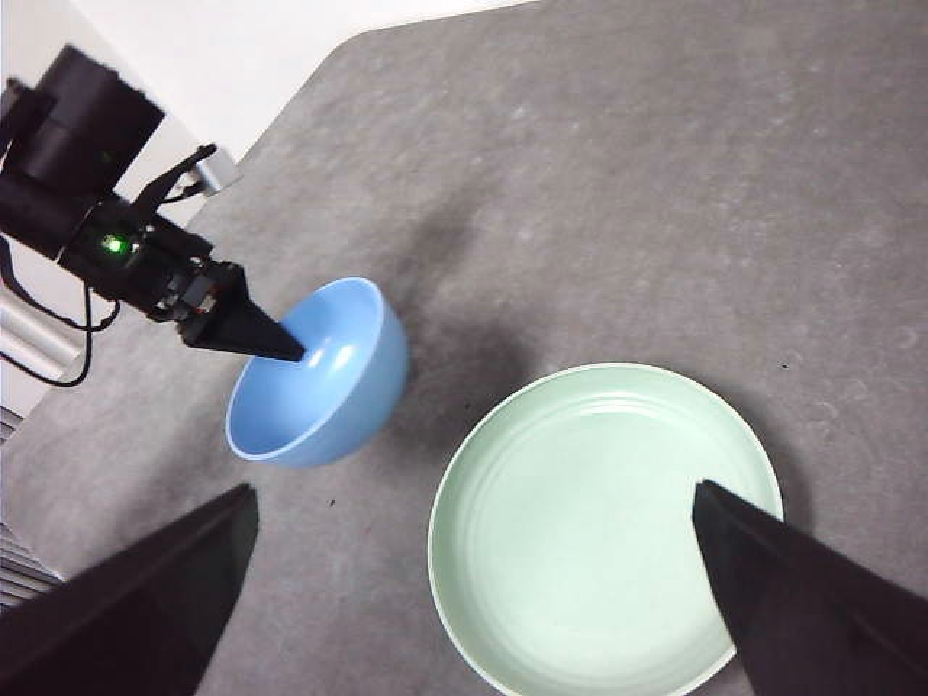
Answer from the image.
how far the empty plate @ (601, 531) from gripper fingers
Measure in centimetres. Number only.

27.0

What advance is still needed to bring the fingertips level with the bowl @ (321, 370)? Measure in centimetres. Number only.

34.4

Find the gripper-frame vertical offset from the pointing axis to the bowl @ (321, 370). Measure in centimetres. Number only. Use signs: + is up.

-12.1

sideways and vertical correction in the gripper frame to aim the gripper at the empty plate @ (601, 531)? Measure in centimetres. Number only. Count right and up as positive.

[7.1, -16.1]

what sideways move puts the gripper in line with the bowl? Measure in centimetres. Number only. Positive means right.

-11.5

